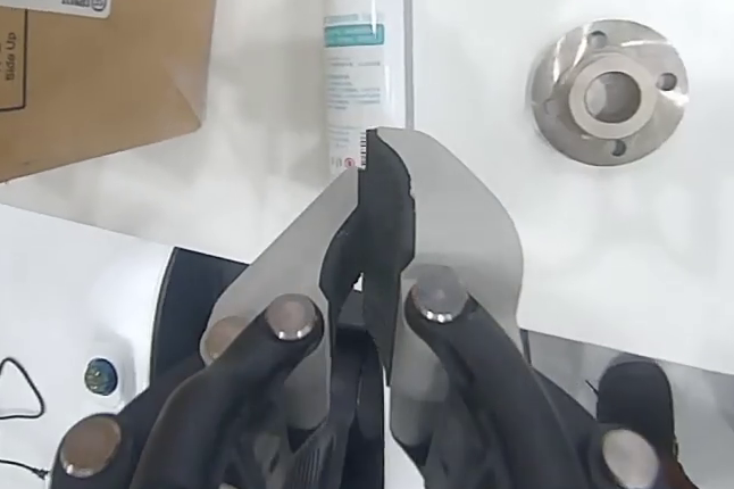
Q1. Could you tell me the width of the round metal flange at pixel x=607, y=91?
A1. approximately 5.7cm

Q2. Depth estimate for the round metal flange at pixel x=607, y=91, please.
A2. approximately 19.8cm

